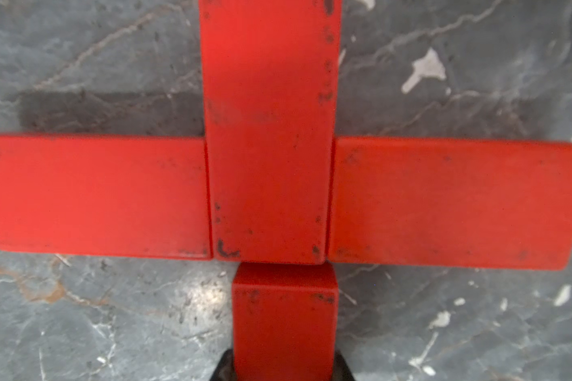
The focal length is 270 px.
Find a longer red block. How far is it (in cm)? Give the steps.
Pixel: (93, 195)
Edges: (87, 254), (89, 136)
Size in pixels = sqrt((89 - 87)^2 + (254 - 136)^2) = 118 px
Physical size ≈ 3.0 cm
Depth = focal length * physical size / size in pixels = 270 * 3.0 / 118 = 6.9 cm
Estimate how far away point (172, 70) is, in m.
0.076
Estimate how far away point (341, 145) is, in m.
0.063
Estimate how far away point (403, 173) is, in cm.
6.4
